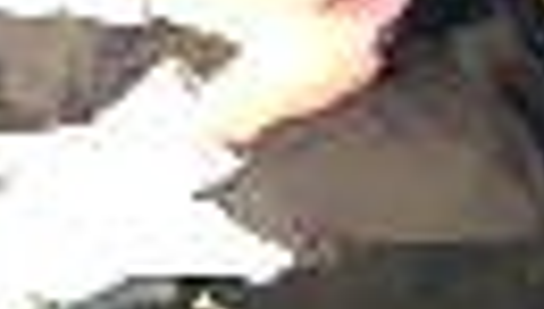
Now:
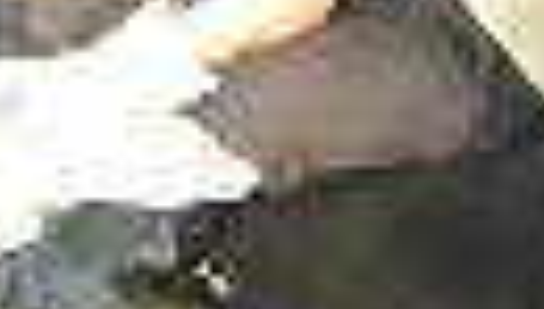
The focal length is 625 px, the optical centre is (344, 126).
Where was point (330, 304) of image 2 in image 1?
out of view
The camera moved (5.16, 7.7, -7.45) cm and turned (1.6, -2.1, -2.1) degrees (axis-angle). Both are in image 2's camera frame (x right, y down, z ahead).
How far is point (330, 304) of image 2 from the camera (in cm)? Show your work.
Match in image 1: out of view, so can't triangulate
Depth by eye: about 133.1 cm
